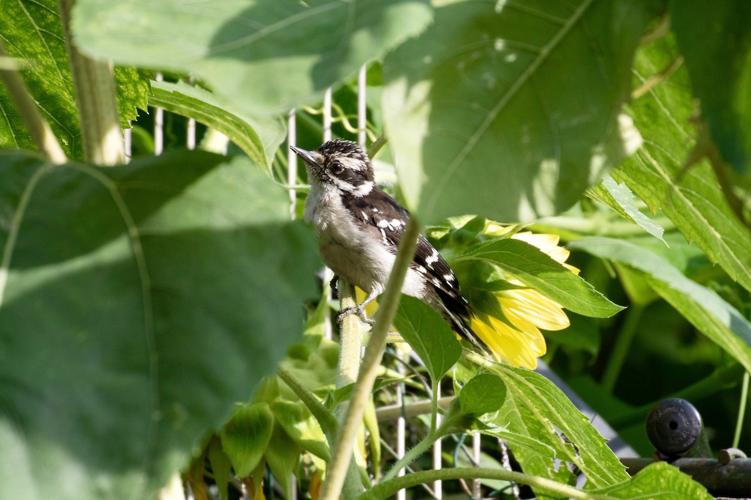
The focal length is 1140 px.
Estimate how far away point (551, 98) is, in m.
0.541
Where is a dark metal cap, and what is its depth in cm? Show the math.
Pixel: (674, 427)
Endpoints: (669, 398), (679, 455)
Size in the image = sqrt((679 - 669)**2 + (455 - 398)**2) = 58 px
Physical size ~ 4.4 cm
Depth = focal length * physical size / size in the image = 1140 * 4.4 / 58 = 86.5 cm
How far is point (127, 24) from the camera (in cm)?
51.2
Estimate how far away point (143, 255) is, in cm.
53.0
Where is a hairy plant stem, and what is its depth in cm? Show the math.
Pixel: (479, 474)
Endpoints: (368, 489), (614, 499)
Size in the image = sqrt((614 - 368)**2 + (499 - 489)**2) = 246 px
Physical size ~ 13.2 cm
Depth = focal length * physical size / size in the image = 1140 * 13.2 / 246 = 61.2 cm
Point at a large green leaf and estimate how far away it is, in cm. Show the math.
Pixel: (542, 275)
Endpoints: (474, 245), (617, 311)
Size in the image = sqrt((617 - 474)**2 + (311 - 245)**2) = 157 px
Physical size ~ 9.7 cm
Depth = focal length * physical size / size in the image = 1140 * 9.7 / 157 = 70.4 cm
